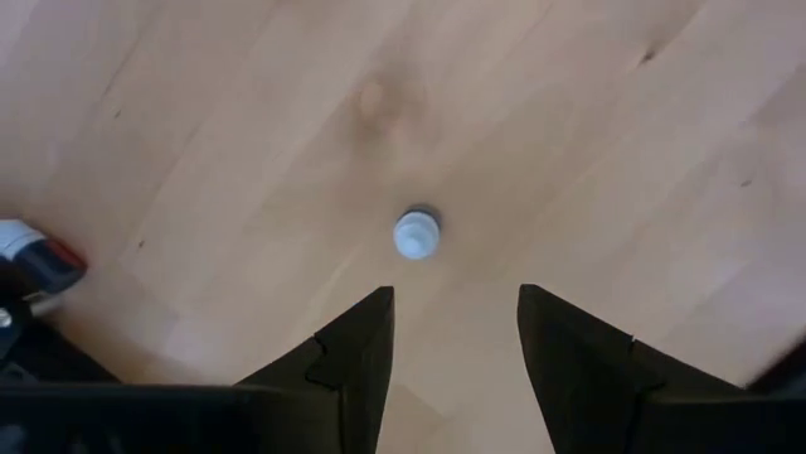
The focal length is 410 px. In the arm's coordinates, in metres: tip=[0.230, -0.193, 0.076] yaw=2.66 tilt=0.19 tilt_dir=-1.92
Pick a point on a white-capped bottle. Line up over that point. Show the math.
White-capped bottle: at (418, 236)
Where the gripper would land: (434, 245)
Offset right in the picture ≈ -0.007 m
Offset up in the picture ≈ 0.005 m
Picture right, in the arm's axes = (cos(yaw), sin(yaw)) = (cos(2.66), sin(2.66)) = (-0.886, 0.463)
Picture up, in the arm's axes = (-sin(yaw), cos(yaw)) = (-0.463, -0.886)
Move = offset right × picture right + offset up × picture up = -0.007 × (-0.886, 0.463) + 0.005 × (-0.463, -0.886) = (0.004, -0.008) m
New position = tip + move = (0.230, -0.193) + (0.004, -0.008) = (0.234, -0.201) m
Length of the move = √(0.004² + (-0.008)²) = 0.009 m
Lined up before moving (within 0.02 m)? 0.009 < 0.02, so yes
